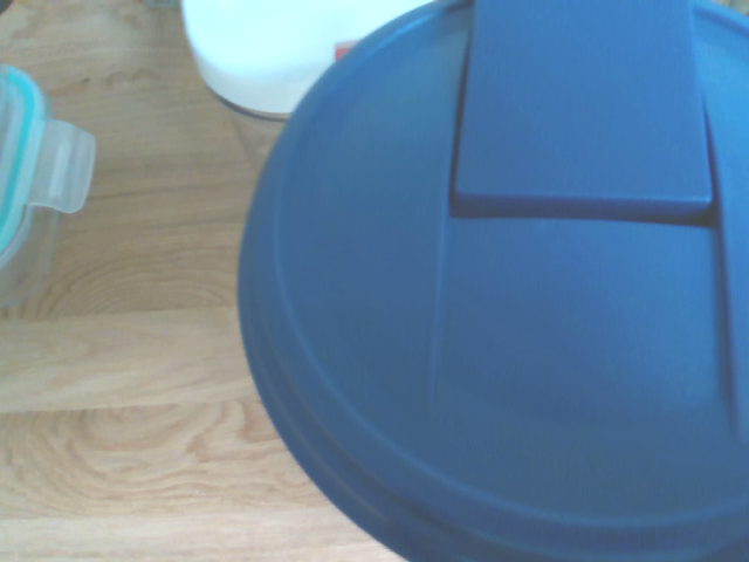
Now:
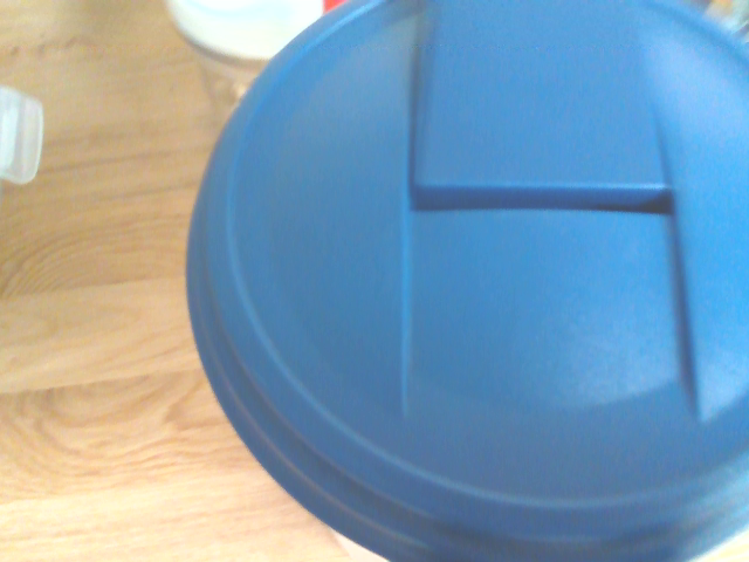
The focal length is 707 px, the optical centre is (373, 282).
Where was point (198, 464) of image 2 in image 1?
[214, 498]
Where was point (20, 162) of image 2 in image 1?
[69, 193]
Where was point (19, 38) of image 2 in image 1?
[90, 67]
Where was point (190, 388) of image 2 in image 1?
[214, 420]
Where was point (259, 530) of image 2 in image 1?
out of view
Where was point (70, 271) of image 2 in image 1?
[114, 296]
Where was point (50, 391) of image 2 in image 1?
[84, 413]
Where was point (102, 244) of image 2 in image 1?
[146, 271]
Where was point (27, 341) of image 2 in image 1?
[68, 362]
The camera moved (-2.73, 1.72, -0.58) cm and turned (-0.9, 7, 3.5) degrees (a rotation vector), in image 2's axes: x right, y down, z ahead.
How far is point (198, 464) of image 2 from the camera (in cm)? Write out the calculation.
Same point in image 1: (214, 498)
Lens distortion: small
Without the rotation = (214, 498) rotated by (0.9, -7, -3.5) degrees = (135, 505)
Disparity in x = 135 - 198 = -63 px
Pixels from centre = 135 - 373 = -238 px
Depth = (focal length * move right - pixels from centre * move ahead) / disparity = (707 * (-2.73) - (-238) * (-0.58)) / (-63) = (-1930.11 - 138.04) / (-63) = -2068.15 / (-63) = 32.8 cm
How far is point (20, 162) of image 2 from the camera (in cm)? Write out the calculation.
Same point in image 1: (69, 193)
Lens distortion: small
Without the rotation = (69, 193) rotated by (0.9, -7, -3.5) degrees = (-46, 198)
Disparity in x = -46 - 20 = -66 px
Pixels from centre = -46 - 373 = -419 px
Depth = (focal length * move right - pixels from centre * move ahead) / disparity = (707 * (-2.73) - (-419) * (-0.58)) / (-66) = (-1930.11 - 243.02) / (-66) = -2173.13 / (-66) = 32.9 cm
